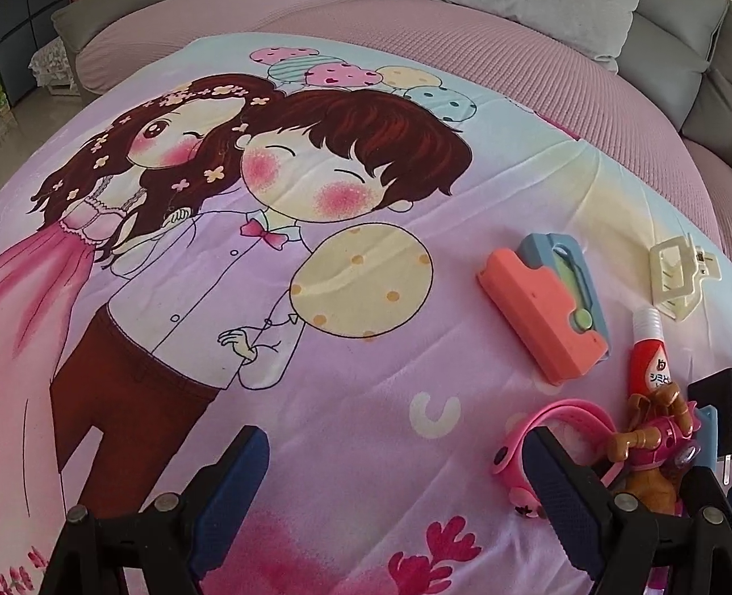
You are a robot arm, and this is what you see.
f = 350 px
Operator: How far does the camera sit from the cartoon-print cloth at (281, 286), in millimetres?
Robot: 156 mm
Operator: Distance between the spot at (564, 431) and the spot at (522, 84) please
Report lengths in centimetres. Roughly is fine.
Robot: 38 cm
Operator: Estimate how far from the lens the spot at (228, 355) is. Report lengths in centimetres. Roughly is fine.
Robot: 14 cm
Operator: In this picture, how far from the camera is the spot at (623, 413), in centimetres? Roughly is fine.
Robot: 13 cm
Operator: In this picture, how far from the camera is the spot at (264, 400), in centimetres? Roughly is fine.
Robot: 13 cm
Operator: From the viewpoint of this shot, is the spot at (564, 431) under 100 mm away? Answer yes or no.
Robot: No
